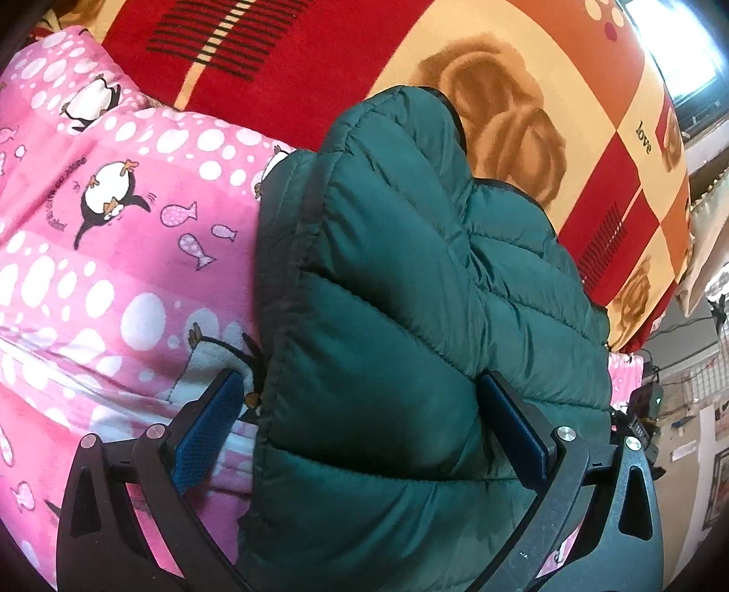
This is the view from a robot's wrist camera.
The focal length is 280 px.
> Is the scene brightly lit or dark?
Brightly lit
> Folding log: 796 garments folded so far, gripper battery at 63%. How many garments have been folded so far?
So far, 796 garments have been folded.
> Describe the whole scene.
A folded dark green quilted jacket lies on colourful printed fabric, with two gripper fingers reaching in from the bottom of the view. One fabric is pink with penguins, fish and white spots, and the other is red, orange and cream with roses. Part of a room shows at the right edge.
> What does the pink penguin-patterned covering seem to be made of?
Soft fabric
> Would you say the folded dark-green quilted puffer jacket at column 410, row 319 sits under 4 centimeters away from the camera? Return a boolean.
false
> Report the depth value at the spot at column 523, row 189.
23.2 centimeters
